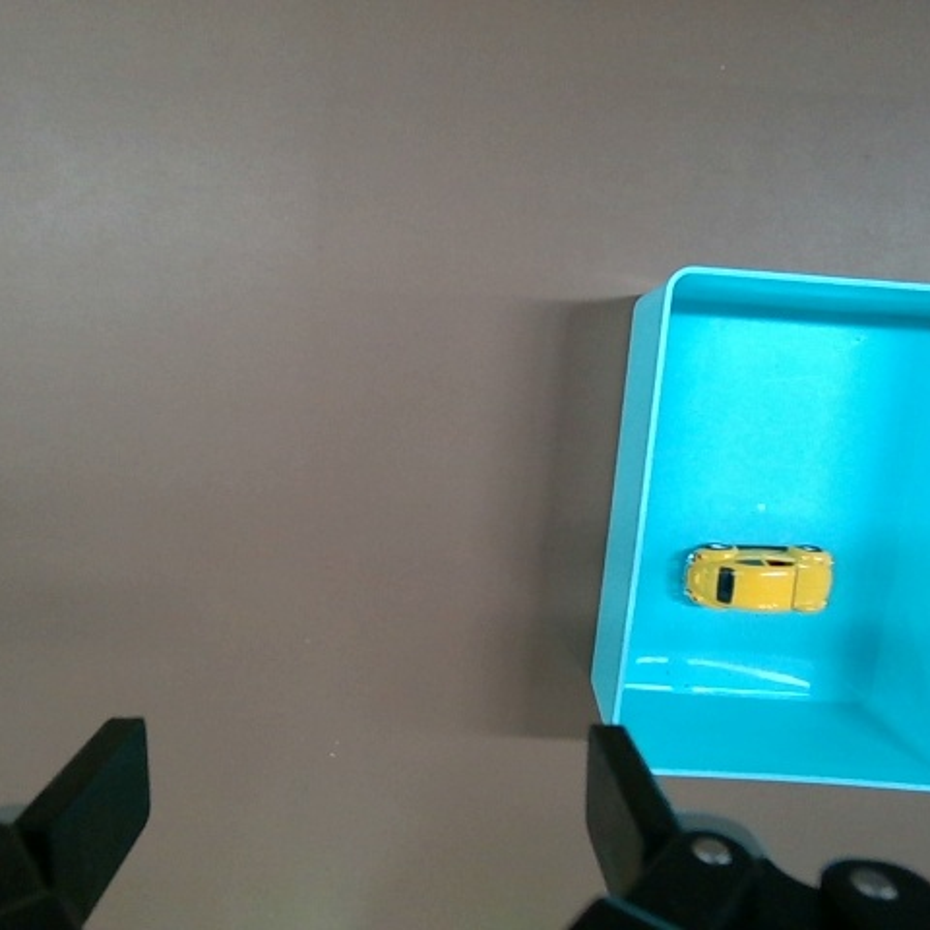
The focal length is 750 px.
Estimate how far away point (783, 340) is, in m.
0.54
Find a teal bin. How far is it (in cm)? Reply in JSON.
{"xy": [855, 417], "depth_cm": 54.7}
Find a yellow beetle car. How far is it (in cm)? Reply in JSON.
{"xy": [770, 580], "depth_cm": 53.5}
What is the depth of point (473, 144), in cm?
51.8
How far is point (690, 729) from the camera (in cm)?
53.3
